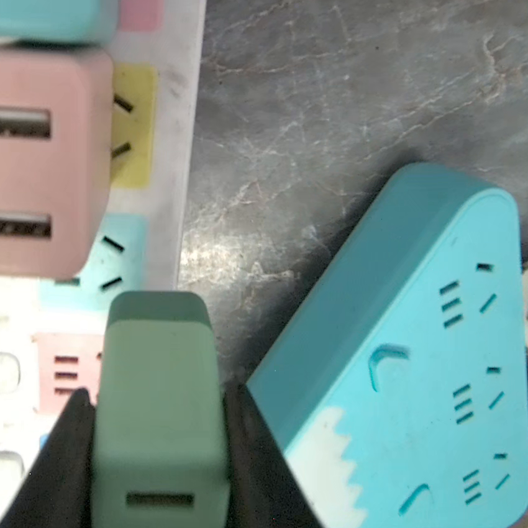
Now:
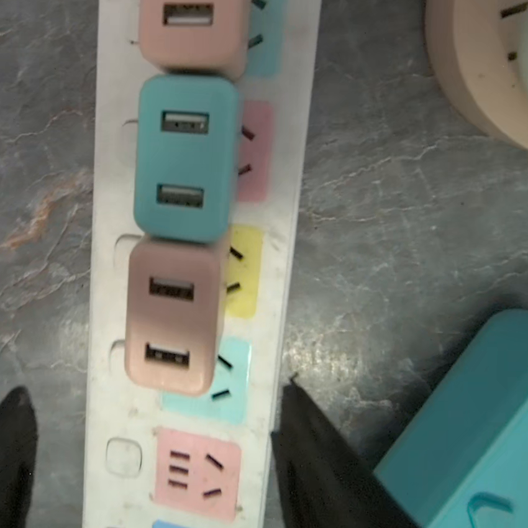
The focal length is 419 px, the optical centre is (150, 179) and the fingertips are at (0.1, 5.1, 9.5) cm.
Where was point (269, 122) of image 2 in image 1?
out of view
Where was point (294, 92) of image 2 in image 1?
out of view
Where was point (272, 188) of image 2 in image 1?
[167, 10]
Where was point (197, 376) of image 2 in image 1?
[65, 247]
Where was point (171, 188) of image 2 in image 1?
out of view
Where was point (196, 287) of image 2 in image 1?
[54, 117]
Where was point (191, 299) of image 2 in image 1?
[49, 137]
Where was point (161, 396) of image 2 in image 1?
[36, 295]
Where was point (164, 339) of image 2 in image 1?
[12, 203]
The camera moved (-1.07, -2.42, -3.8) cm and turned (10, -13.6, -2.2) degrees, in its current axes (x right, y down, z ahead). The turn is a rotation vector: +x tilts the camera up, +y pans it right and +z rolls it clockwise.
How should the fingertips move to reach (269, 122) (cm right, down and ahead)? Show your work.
Same point in image 1: out of view, so can't triangulate
Depth by eye ≈ 14.8 cm
Right of the camera = (x − centre x) × depth / focal length = (269 − 150) × 14.8 / 419 = 4.2 cm
Down from the camera = (y − centre y) × depth / focal length = (122 − 179) × 14.8 / 419 = -2.0 cm
Offset = (right, down, depth) − fingertips = (4.2, -2.0, 14.8) − (0.1, 5.1, 9.5) = (4.1, -7.1, 5.3) cm
Would the fingertips close on that exact spot? no
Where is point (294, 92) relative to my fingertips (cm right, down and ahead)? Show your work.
Same point in image 1: out of view, so can't triangulate
Depth by eye ≈ 14.5 cm
Right of the camera ≈ 5.0 cm
Down from the camera ≈ -2.8 cm
Offset = (right, down, depth) − fingertips = (5.0, -2.8, 14.5) − (0.1, 5.1, 9.5) = (4.9, -7.9, 5.0) cm
Would the fingertips close on that exact spot? no
